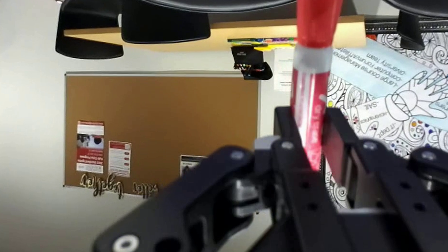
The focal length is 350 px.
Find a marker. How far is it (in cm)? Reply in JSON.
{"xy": [317, 25], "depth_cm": 14.4}
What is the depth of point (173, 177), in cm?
258.9
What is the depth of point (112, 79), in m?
2.79
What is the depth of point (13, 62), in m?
3.11
